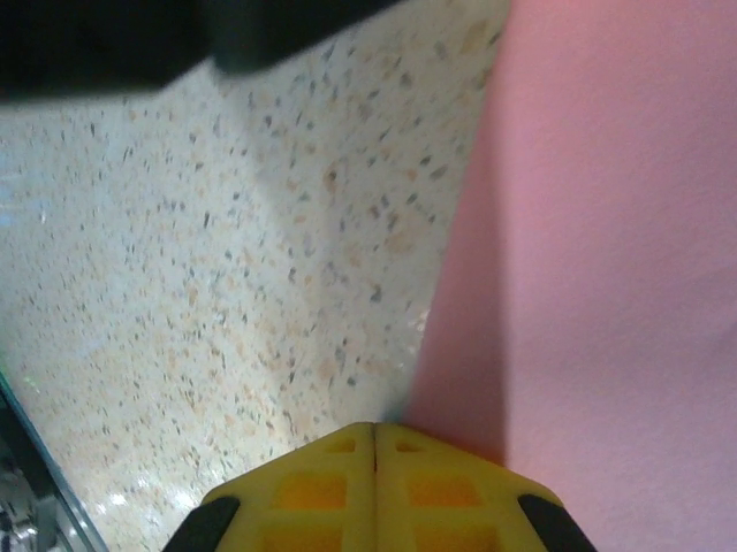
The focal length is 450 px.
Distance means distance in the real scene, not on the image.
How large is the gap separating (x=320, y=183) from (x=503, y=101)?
4.2cm

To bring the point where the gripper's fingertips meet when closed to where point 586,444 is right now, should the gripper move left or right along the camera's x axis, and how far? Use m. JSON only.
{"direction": "right", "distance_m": 0.031}

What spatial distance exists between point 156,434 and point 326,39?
0.477 feet

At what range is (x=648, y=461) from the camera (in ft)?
0.201

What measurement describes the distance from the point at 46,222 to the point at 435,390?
203 mm

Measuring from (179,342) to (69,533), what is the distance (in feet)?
0.673

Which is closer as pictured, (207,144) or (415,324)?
(415,324)

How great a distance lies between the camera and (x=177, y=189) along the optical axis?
0.129 m

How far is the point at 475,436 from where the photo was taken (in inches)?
3.09

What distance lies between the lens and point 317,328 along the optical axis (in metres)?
0.102

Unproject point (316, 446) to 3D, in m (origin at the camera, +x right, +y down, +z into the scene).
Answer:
(-0.010, 0.030, 0.080)

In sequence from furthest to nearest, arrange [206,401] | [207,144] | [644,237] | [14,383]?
[14,383]
[206,401]
[207,144]
[644,237]

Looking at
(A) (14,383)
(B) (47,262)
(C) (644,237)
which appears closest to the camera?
(C) (644,237)

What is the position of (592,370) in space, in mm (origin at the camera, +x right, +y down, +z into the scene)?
(32, 13, 64)

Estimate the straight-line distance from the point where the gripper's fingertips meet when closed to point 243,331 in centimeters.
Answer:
4.8

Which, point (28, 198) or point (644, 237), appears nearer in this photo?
point (644, 237)

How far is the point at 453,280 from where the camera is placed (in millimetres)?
75

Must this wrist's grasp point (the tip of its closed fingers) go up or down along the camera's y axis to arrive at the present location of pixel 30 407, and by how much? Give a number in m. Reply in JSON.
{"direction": "down", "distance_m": 0.041}

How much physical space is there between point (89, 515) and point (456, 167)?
0.855ft

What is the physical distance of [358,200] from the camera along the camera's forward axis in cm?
8.9

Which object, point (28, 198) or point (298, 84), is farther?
point (28, 198)

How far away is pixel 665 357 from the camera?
5.7 centimetres

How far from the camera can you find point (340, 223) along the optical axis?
93 mm

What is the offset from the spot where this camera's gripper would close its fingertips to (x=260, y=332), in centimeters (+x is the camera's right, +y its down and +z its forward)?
(-2.9, -2.1, 2.2)

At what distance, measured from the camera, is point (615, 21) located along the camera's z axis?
0.055m

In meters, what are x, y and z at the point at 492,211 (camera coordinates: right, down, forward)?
(0.019, -0.011, 0.069)

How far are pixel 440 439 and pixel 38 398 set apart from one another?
26.6 cm
